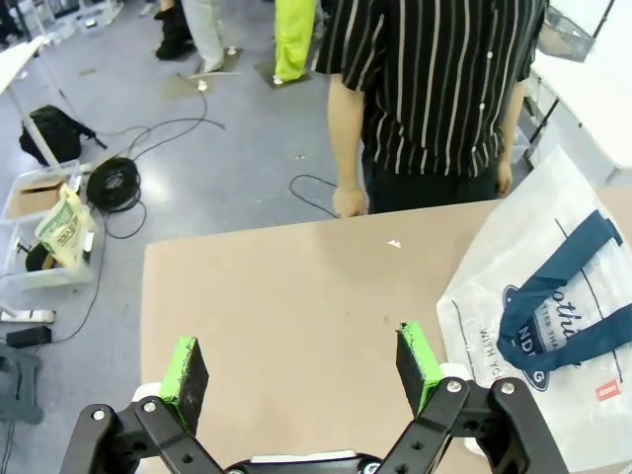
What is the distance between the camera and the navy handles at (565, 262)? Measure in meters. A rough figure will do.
approximately 0.33m
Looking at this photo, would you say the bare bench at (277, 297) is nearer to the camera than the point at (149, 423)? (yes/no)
no
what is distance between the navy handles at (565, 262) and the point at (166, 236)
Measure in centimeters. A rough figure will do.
approximately 167cm
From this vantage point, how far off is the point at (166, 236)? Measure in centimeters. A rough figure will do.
approximately 166cm
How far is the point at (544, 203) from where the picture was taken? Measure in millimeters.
approximately 379mm
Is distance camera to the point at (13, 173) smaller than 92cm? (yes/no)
no
